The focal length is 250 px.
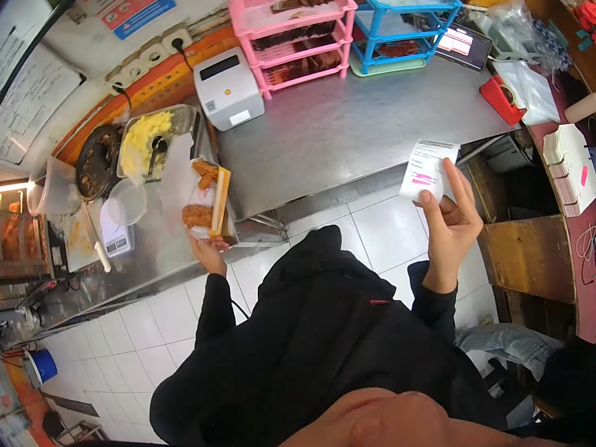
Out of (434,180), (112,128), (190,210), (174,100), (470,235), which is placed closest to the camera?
(470,235)

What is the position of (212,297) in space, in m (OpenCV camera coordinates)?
(-0.195, 0.164, 0.527)

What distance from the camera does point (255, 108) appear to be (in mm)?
729

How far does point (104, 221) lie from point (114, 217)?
6.8cm

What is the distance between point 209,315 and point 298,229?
3.471 feet

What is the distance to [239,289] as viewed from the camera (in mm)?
1529

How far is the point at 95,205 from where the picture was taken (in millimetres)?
741

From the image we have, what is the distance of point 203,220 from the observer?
608 millimetres

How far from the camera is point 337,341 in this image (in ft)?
0.743

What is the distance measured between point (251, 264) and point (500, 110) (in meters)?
1.504

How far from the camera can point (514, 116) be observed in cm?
63.2

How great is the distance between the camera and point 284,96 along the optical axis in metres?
0.809

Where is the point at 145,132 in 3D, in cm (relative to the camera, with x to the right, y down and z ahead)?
(-53.1, -30.9, 71.0)

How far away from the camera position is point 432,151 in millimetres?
264

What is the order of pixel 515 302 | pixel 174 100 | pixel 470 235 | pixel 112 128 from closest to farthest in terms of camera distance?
pixel 470 235 < pixel 112 128 < pixel 174 100 < pixel 515 302

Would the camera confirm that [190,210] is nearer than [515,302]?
Yes

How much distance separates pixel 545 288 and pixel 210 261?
143.5 cm

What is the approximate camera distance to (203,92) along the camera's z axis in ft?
2.090

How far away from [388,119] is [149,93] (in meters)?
0.897

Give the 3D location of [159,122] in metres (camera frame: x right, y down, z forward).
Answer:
(-0.473, -0.335, 0.703)

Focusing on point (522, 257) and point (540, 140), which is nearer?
point (540, 140)

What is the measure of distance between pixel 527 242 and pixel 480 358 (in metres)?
1.145

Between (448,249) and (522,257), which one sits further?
(522,257)
